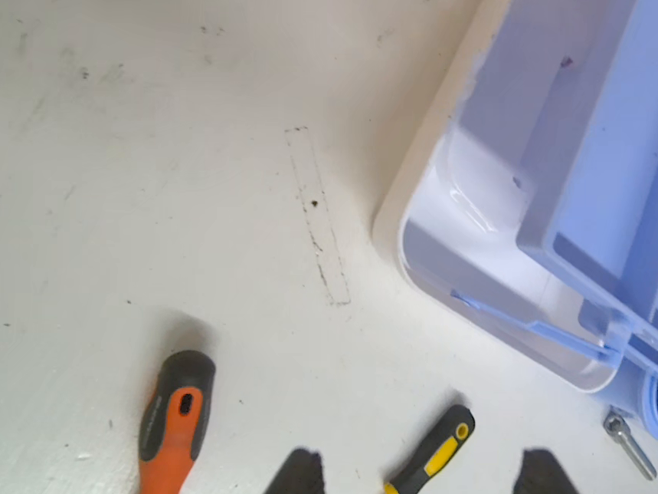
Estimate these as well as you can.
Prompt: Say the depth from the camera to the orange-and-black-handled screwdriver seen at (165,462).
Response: 23.5 cm

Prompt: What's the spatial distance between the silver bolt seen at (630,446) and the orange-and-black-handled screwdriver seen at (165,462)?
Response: 30.5 cm

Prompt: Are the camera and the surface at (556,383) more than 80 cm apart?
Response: No

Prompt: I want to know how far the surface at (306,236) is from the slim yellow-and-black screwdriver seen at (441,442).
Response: 12.9 cm

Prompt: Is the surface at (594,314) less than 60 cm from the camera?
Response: Yes

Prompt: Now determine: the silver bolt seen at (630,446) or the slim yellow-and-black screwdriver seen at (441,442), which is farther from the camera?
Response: The silver bolt

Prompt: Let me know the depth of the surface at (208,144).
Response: 25.5 cm

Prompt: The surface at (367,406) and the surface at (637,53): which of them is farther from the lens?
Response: The surface at (367,406)

